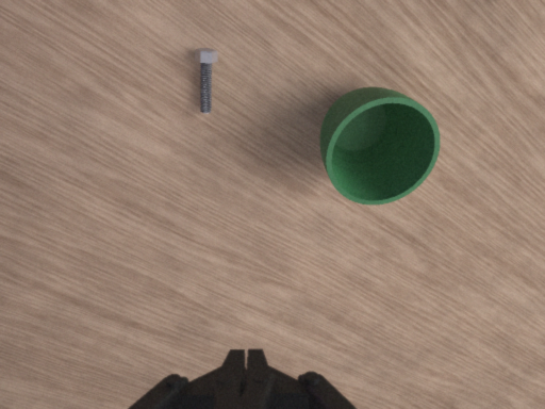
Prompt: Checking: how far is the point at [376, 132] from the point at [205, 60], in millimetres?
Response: 170 millimetres.

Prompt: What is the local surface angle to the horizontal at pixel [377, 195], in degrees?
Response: 87°.

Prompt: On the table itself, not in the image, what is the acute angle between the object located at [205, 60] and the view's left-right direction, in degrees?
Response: 85°.

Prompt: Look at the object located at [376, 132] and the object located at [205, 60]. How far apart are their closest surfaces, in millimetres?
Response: 95 millimetres.

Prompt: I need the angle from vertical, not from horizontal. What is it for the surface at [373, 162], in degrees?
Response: 18°.

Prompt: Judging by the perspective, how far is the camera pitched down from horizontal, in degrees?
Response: 59°.

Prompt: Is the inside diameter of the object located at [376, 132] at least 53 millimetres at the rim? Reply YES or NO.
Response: YES.

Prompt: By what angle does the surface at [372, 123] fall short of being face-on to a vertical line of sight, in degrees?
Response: 0°.

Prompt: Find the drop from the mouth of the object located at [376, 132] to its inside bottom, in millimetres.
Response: 70 millimetres.

